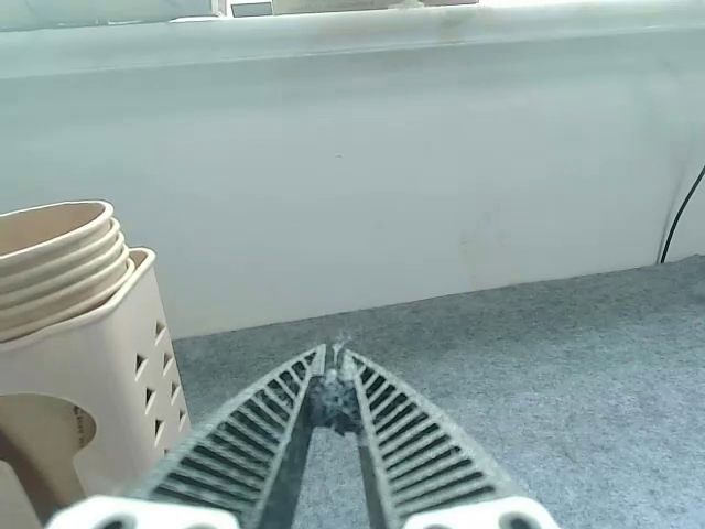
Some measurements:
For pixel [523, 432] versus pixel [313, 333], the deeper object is pixel [313, 333].
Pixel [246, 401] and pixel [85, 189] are 37.7 cm apart.
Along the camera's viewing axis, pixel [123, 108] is 39.5 cm out.
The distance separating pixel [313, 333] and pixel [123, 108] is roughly 24.7 cm.
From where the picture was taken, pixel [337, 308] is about 50.0 cm away.
